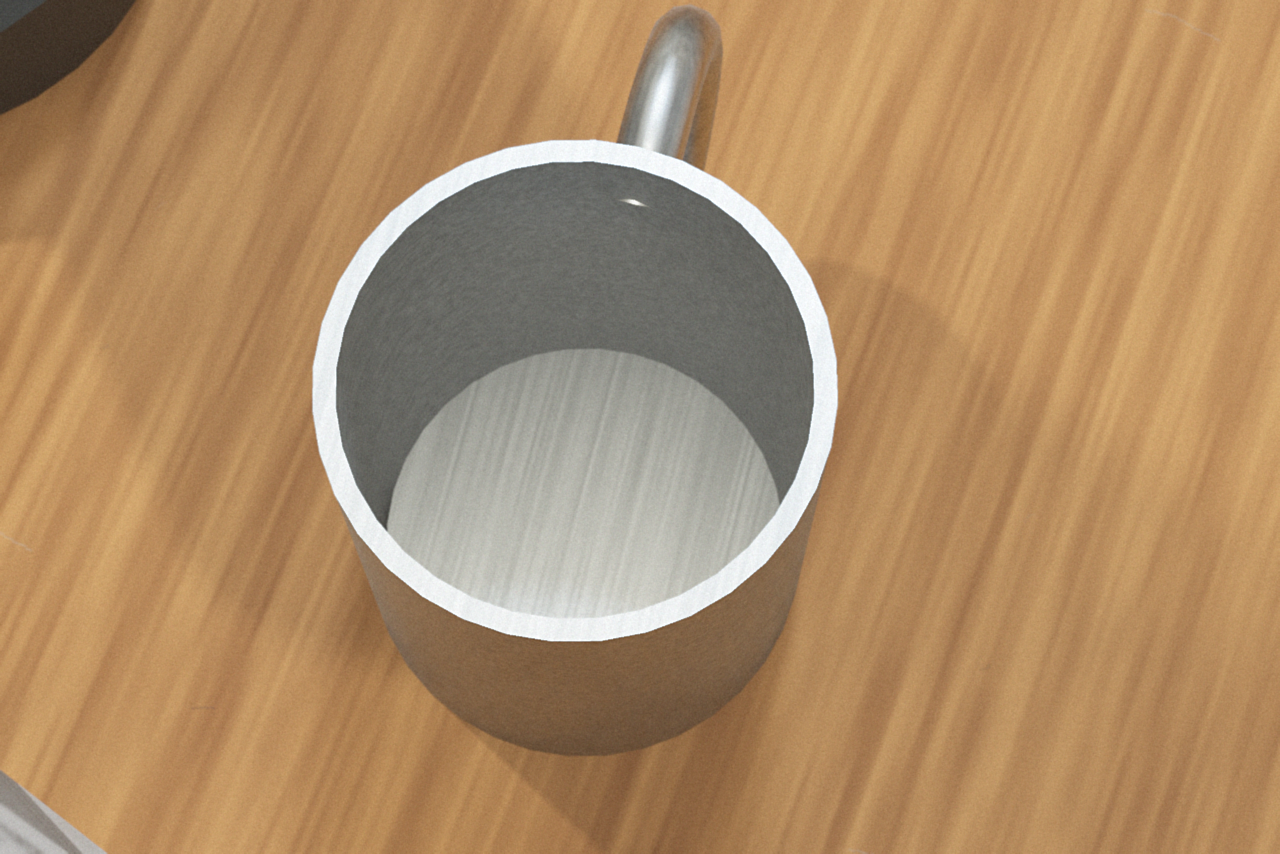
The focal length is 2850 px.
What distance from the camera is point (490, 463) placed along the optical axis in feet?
1.518

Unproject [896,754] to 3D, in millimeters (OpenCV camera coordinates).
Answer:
(41, 52, 453)

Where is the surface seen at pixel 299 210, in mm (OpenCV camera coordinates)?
(-57, -36, 479)

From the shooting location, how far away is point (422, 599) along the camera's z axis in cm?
37.4

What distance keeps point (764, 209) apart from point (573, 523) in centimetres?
6.4

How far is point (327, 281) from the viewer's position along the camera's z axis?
0.476 meters

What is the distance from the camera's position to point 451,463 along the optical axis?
0.463 meters

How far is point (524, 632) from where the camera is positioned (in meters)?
0.370

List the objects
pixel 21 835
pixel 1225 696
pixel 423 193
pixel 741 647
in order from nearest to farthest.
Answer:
1. pixel 21 835
2. pixel 423 193
3. pixel 741 647
4. pixel 1225 696

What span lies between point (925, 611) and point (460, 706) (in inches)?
3.04

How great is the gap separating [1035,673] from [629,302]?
0.291 ft

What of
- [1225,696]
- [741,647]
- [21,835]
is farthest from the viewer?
[1225,696]

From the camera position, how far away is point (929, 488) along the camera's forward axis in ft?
1.528

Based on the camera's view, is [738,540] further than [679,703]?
Yes

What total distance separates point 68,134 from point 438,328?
0.299 feet

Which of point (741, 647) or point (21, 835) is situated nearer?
point (21, 835)

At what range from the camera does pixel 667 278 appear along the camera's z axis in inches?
16.80

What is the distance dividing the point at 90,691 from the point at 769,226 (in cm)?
14.4

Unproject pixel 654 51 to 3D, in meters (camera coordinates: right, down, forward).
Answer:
(0.002, -0.054, 0.407)

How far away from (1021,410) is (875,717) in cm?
5.7

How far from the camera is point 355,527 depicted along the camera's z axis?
37.4 cm

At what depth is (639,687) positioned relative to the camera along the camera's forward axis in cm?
40.5

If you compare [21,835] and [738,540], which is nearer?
[21,835]
